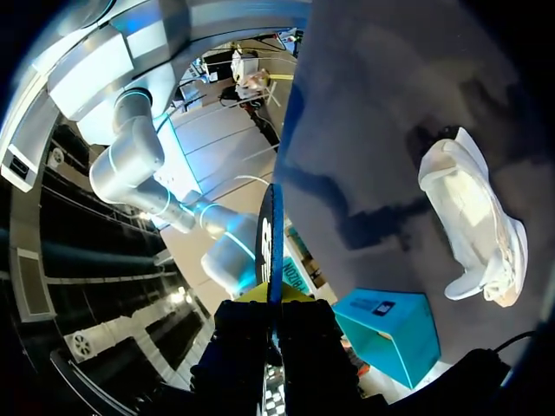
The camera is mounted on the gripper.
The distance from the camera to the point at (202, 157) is 224.0 cm.
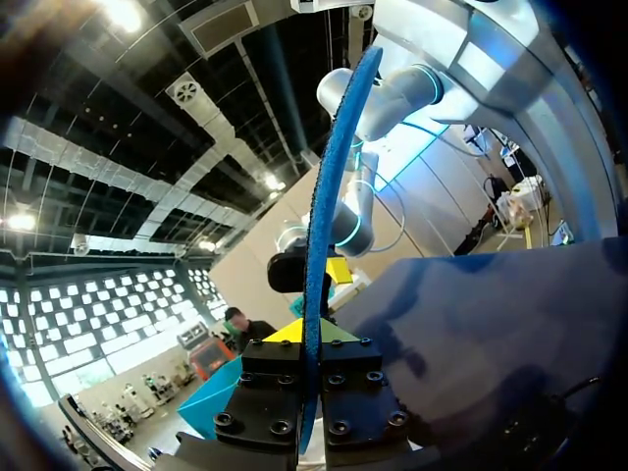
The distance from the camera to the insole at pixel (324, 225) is 6.9 cm.
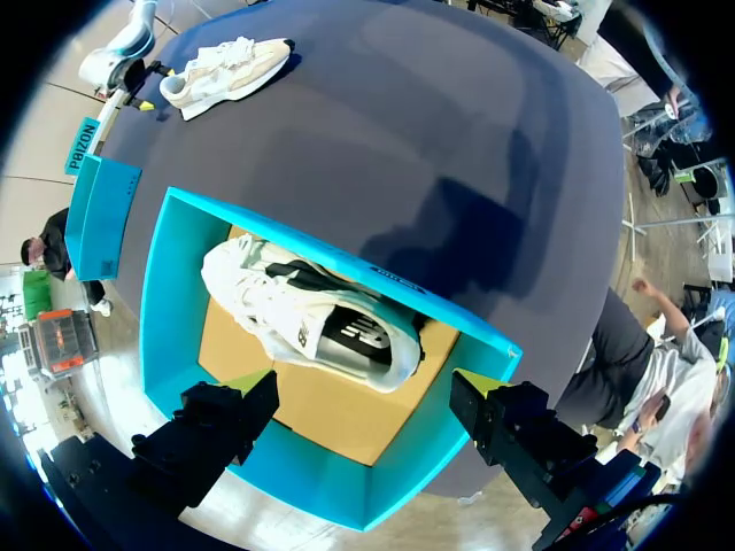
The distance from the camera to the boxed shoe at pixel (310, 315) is 20.6 cm.
